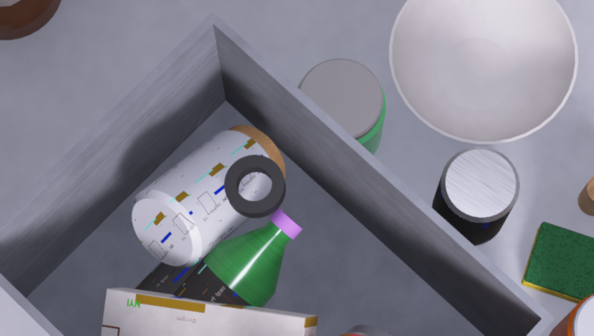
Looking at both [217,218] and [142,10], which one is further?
[142,10]

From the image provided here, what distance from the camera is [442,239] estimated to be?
1.258 metres

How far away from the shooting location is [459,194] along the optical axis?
1.354m

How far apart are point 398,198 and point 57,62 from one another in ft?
1.441

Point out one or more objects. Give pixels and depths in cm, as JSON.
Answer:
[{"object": "can", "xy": [477, 192], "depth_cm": 135.4}, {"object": "jar", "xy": [199, 198], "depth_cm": 130.1}]

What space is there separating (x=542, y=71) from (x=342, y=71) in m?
0.228

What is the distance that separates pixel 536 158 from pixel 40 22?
0.529m

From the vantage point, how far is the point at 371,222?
1417mm

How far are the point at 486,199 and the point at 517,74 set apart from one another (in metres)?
0.198

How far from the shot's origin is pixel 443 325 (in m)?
1.429

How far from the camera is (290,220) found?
1310mm

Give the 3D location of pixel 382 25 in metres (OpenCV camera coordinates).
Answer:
(0.090, -0.149, 1.518)

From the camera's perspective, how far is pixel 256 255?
129.9 centimetres

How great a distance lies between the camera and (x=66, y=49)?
1.513 metres

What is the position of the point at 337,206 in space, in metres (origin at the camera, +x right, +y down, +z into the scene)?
(0.041, 0.039, 1.462)

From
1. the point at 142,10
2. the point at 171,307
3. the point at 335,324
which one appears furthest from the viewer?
the point at 142,10

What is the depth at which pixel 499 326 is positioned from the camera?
134.9 cm

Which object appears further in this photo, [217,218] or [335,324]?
[335,324]
